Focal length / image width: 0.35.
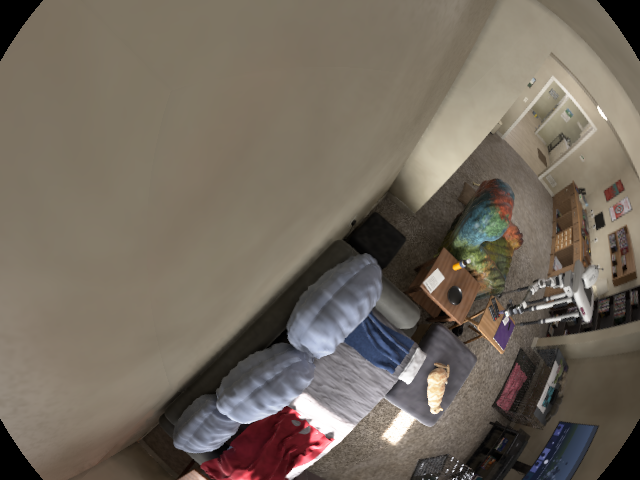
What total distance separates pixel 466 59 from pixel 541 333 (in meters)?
3.890

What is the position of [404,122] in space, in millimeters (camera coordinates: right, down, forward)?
(384, -535, 857)

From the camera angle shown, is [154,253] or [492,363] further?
[492,363]

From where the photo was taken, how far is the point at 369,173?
104.5cm

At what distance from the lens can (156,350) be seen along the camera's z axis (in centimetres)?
45.5

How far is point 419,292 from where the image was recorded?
76.66 inches

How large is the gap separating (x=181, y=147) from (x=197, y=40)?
119 millimetres

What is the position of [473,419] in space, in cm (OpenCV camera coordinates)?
(187.2, 218.9, 157.9)

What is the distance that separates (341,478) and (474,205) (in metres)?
2.980

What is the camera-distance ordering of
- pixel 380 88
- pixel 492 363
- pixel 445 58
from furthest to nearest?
pixel 492 363 → pixel 445 58 → pixel 380 88

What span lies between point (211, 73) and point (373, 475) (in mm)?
2991

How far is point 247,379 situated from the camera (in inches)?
37.65

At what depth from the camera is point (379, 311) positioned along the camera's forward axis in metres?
1.614

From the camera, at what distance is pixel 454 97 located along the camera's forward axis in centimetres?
113.1

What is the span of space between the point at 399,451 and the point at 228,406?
197.7 centimetres

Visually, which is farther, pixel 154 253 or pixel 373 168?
pixel 373 168

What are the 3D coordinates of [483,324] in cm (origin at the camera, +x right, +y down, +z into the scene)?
(134.8, 69.7, 137.9)

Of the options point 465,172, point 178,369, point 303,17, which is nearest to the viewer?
point 303,17

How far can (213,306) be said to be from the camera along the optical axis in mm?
617

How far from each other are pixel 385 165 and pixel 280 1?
3.934ft

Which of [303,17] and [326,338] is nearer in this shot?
[303,17]

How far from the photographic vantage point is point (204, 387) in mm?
1059

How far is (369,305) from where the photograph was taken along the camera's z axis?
1295 millimetres
